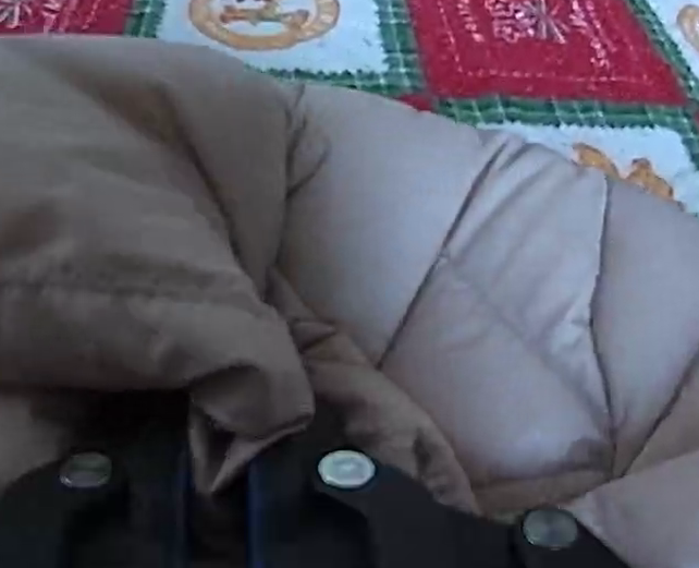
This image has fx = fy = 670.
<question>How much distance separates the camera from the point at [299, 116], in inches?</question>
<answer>Approx. 5.0 in</answer>
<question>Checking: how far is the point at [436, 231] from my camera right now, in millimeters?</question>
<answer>Approx. 119 mm</answer>
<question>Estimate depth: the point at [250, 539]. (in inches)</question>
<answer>Approx. 3.0 in</answer>
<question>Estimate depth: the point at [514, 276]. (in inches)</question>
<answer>Approx. 4.6 in</answer>
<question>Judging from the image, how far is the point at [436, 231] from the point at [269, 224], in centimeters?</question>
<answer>Approx. 3.0 cm</answer>
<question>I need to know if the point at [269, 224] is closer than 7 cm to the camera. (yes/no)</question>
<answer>No</answer>
